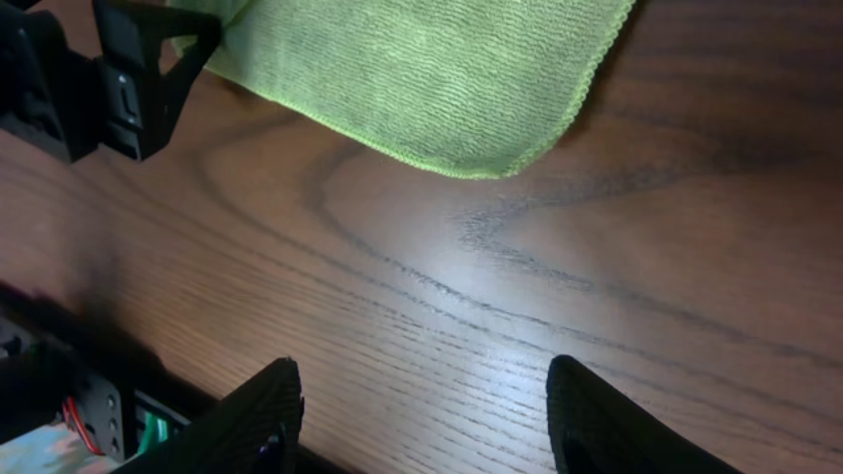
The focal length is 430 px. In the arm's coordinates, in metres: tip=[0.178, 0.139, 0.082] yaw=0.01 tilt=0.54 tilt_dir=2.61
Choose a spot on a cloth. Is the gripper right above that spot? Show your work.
Cloth: at (449, 79)
Going straight down, the gripper lands at: (523, 286)
Error right in the image ≈ -0.034 m
Error up in the image ≈ 0.085 m
Image right, in the arm's axes = (cos(yaw), sin(yaw)) = (cos(0.01), sin(0.01)) = (1.000, 0.010)
Image up, in the arm's axes = (-sin(yaw), cos(yaw)) = (-0.010, 1.000)
Move = error right × image right + error up × image up = -0.034 × (1.000, 0.010) + 0.085 × (-0.010, 1.000) = (-0.035, 0.085) m
New position = tip + move = (0.178, 0.139) + (-0.035, 0.085) = (0.143, 0.224) m
Length of the move = √((-0.035)² + 0.085²) = 0.092 m
Lined up (within 0.02 m)? 0.092 ≥ 0.02, so no
